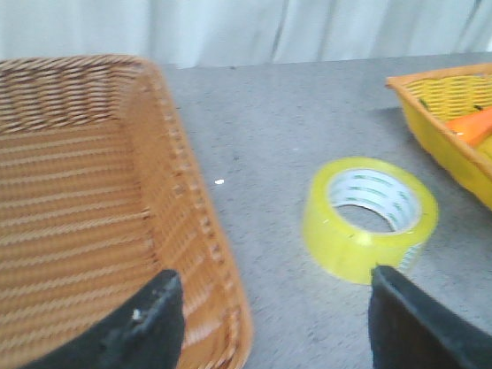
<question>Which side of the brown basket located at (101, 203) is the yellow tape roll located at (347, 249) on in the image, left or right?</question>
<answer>right</answer>
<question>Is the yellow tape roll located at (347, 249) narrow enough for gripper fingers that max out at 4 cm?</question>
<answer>no</answer>
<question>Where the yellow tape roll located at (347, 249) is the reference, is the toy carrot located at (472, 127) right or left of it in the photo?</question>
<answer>right</answer>
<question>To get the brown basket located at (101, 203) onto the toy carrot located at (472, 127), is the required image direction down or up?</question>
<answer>up</answer>
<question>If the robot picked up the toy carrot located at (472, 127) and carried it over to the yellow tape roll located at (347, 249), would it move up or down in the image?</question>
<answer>down</answer>
